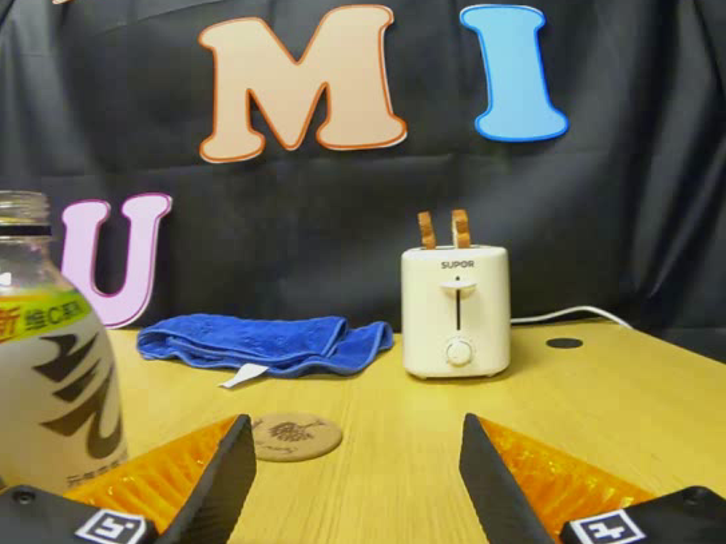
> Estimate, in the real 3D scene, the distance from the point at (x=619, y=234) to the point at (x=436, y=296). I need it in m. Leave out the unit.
0.448
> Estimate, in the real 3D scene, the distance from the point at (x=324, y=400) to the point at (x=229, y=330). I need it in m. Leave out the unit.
0.252
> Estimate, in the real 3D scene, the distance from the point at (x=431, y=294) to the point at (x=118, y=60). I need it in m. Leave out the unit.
0.861
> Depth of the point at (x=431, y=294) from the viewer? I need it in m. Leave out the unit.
0.492
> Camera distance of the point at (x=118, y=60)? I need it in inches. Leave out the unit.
28.4
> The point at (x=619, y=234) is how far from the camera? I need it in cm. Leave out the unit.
68.6
